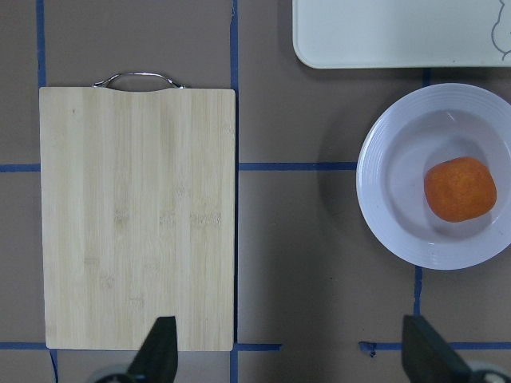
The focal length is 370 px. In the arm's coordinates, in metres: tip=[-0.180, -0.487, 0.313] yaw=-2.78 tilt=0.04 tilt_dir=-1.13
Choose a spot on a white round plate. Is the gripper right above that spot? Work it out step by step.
White round plate: at (441, 123)
Spot straight below the gripper: (268, 220)
Error right in the image ≈ 0.210 m
Error up in the image ≈ 0.120 m
Image right, in the arm's axes = (cos(yaw), sin(yaw)) = (cos(-2.78), sin(-2.78)) = (-0.935, -0.354)
Image up, in the arm's axes = (-sin(yaw), cos(yaw)) = (0.354, -0.935)
Move = error right × image right + error up × image up = 0.210 × (-0.935, -0.354) + 0.120 × (0.354, -0.935) = (-0.154, -0.187) m
New position = tip + move = (-0.180, -0.487) + (-0.154, -0.187) = (-0.334, -0.674) m
Length of the move = √((-0.154)² + (-0.187)²) = 0.242 m
Lined up (within 0.02 m)? 0.242 ≥ 0.02, so no
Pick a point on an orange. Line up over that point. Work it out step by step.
Orange: at (460, 191)
Spot straight below the gripper: (268, 220)
Error right in the image ≈ 0.208 m
Error up in the image ≈ 0.041 m
Image right, in the arm's axes = (cos(yaw), sin(yaw)) = (cos(-2.78), sin(-2.78)) = (-0.935, -0.354)
Image up, in the arm's axes = (-sin(yaw), cos(yaw)) = (0.354, -0.935)
Move = error right × image right + error up × image up = 0.208 × (-0.935, -0.354) + 0.041 × (0.354, -0.935) = (-0.180, -0.112) m
New position = tip + move = (-0.180, -0.487) + (-0.180, -0.112) = (-0.360, -0.599) m
Length of the move = √((-0.180)² + (-0.112)²) = 0.212 m
Lined up already (within 0.02 m)? 0.212 ≥ 0.02, so no
